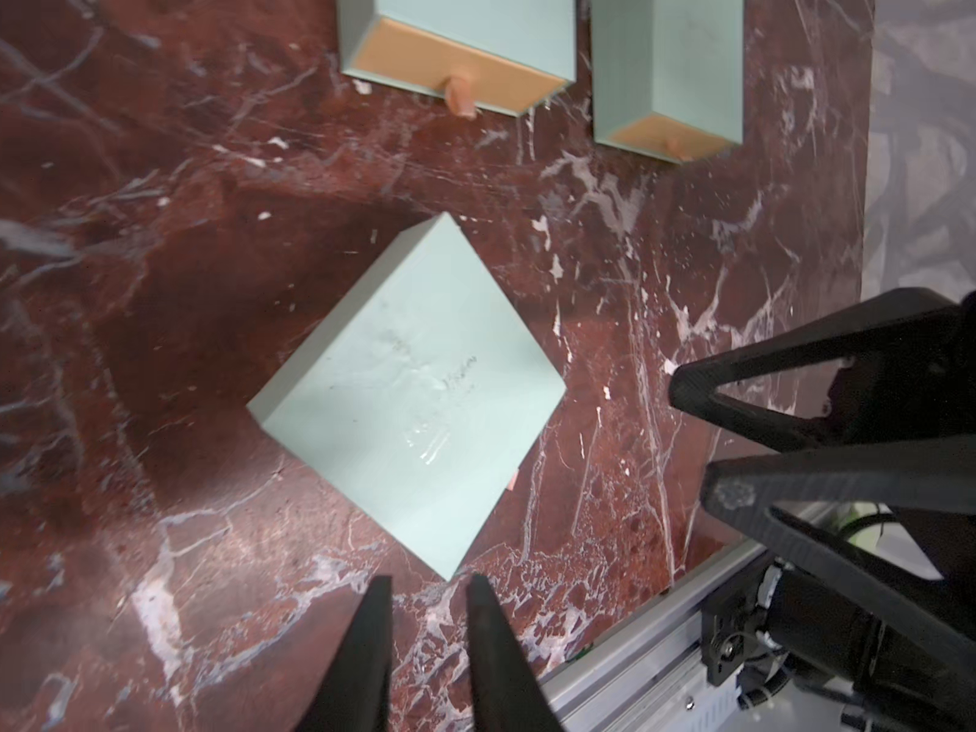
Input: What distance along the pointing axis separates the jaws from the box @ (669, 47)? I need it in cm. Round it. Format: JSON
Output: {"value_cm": 20}
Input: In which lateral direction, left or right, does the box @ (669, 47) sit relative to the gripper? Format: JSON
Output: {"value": "right"}
